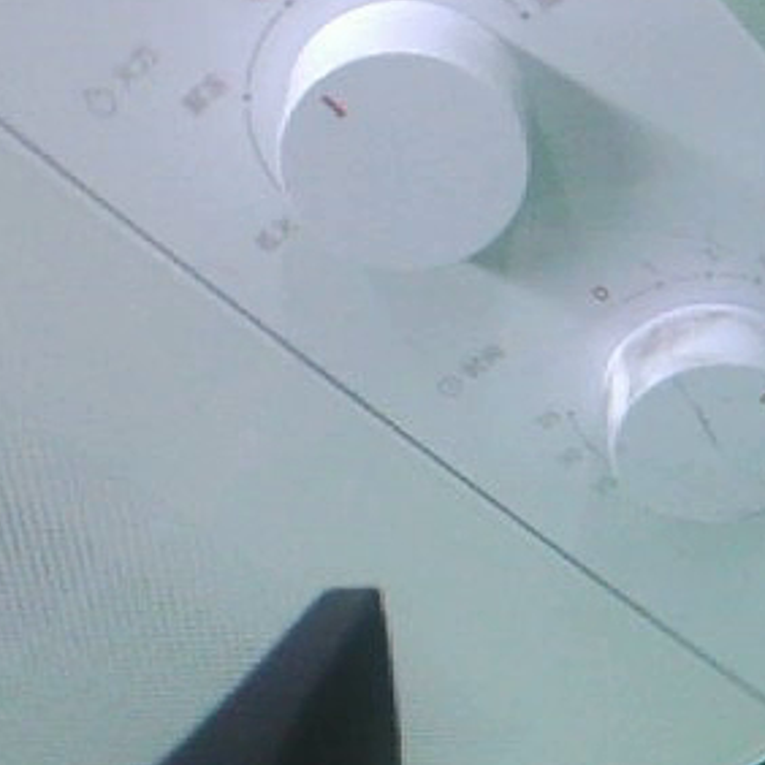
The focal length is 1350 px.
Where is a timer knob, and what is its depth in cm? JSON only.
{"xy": [402, 134], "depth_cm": 19.4}
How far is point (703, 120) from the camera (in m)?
0.211
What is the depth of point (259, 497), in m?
0.253
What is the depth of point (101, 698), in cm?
28.1
